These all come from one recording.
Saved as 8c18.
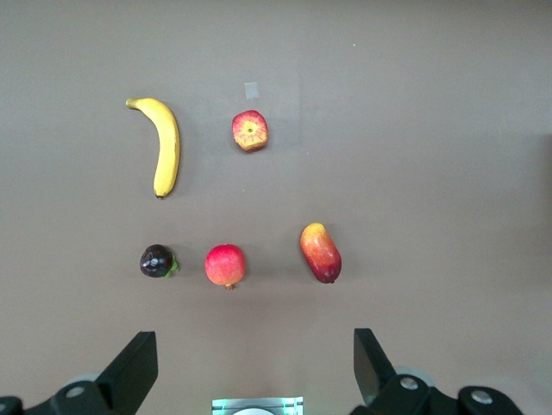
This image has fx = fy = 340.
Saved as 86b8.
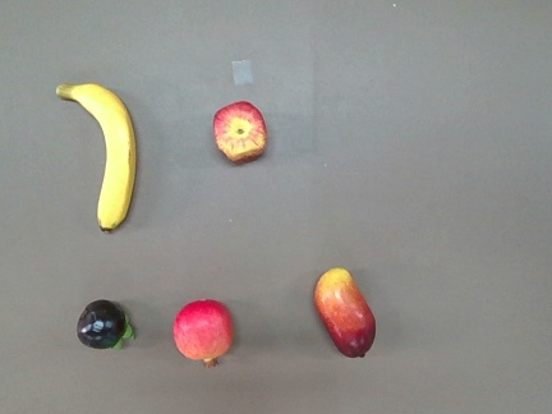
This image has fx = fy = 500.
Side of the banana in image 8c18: left.
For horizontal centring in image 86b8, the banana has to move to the right.
